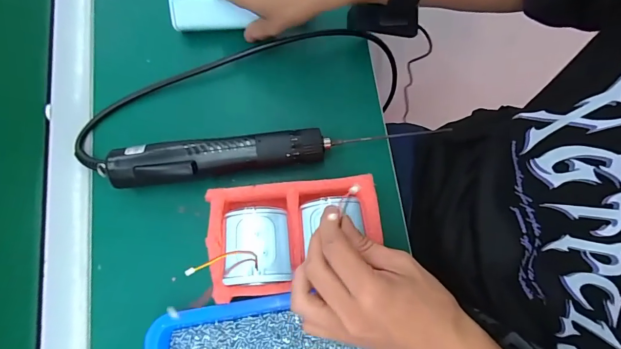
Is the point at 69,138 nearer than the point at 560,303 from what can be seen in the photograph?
No

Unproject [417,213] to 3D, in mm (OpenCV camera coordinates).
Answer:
(137, 50, 474)

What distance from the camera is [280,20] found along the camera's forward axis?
329 mm

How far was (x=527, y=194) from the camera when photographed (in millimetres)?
315

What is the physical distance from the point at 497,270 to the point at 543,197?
8.9 cm

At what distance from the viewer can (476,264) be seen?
1.203ft

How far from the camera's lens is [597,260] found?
25.7 centimetres

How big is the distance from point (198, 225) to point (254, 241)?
0.305ft

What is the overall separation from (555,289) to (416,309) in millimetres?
155

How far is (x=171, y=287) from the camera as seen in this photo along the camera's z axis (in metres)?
0.347

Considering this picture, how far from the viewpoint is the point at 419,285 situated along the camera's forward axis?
23.7 cm

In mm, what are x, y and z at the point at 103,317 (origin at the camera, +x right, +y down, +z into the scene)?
(-186, 129, 333)

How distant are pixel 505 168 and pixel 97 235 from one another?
1.304ft

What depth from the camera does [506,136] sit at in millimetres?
369

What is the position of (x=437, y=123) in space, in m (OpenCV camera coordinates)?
(0.275, -0.111, 0.798)

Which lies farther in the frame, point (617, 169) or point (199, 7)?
point (199, 7)

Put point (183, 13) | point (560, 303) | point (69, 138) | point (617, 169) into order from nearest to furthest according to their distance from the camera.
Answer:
point (617, 169) < point (560, 303) < point (183, 13) < point (69, 138)

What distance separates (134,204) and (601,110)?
37.9 cm

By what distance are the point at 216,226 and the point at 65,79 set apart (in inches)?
58.80

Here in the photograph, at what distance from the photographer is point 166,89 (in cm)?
38.1

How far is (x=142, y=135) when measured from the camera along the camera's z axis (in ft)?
1.235

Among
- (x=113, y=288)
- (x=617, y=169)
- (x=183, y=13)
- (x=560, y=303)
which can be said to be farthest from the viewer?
(x=183, y=13)
